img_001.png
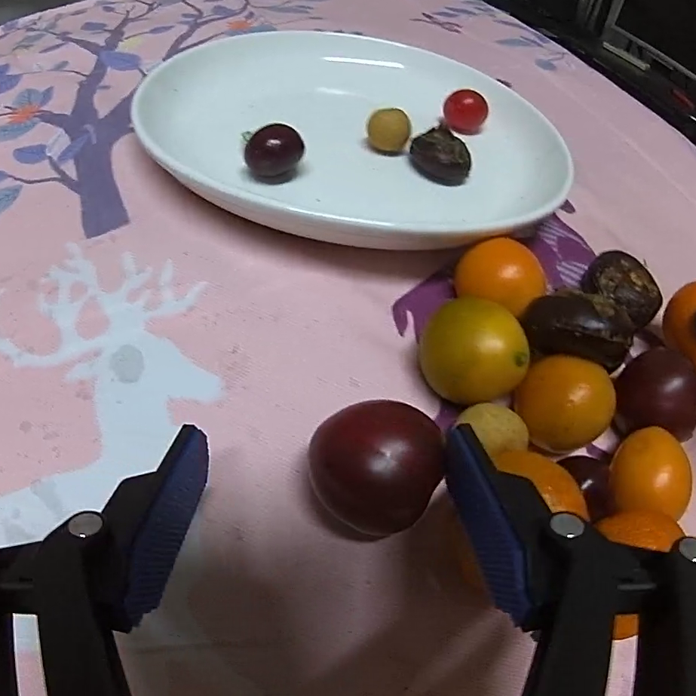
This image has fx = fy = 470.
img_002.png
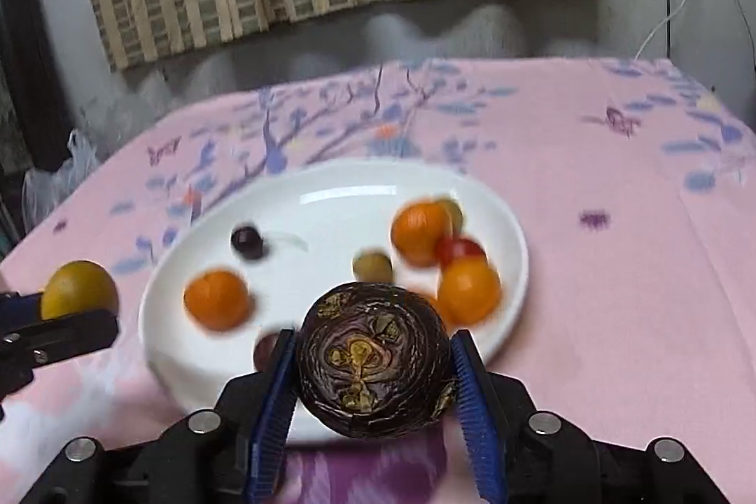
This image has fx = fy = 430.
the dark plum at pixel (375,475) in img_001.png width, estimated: 4 cm.
